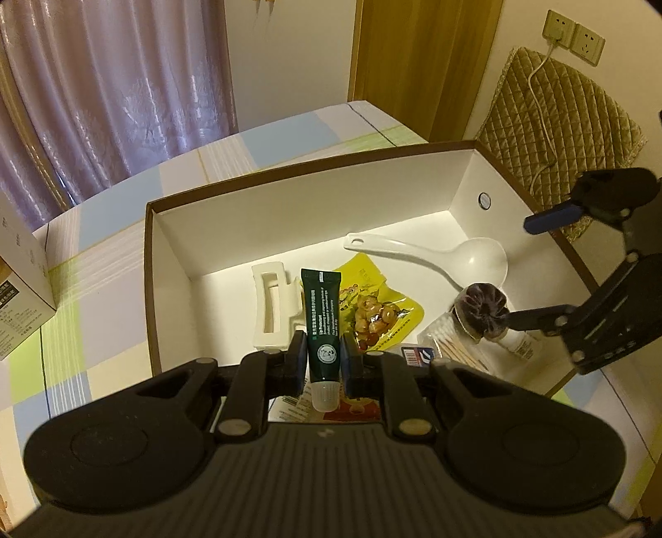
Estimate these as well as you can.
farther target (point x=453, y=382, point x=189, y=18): Point x=189, y=18
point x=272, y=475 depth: 4.6 cm
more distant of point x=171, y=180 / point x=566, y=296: Point x=171, y=180
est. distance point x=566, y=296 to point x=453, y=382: 25.0 cm
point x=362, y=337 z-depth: 28.0 cm
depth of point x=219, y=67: 105.1 cm
